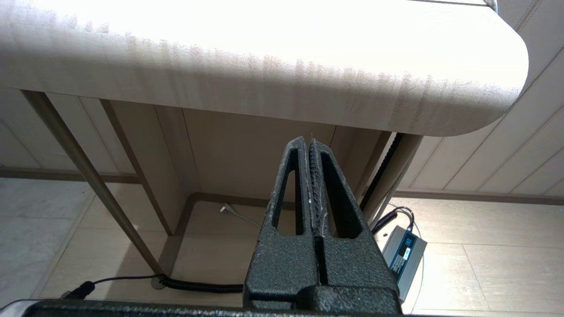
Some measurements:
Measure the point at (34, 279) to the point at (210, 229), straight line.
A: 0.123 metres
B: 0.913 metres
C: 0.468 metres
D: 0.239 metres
C: 0.468 metres
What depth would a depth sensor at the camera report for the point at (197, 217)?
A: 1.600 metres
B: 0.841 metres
B: 0.841 metres
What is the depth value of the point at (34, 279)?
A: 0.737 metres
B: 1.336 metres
A: 0.737 metres
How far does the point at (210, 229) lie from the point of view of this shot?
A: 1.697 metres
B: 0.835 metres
B: 0.835 metres
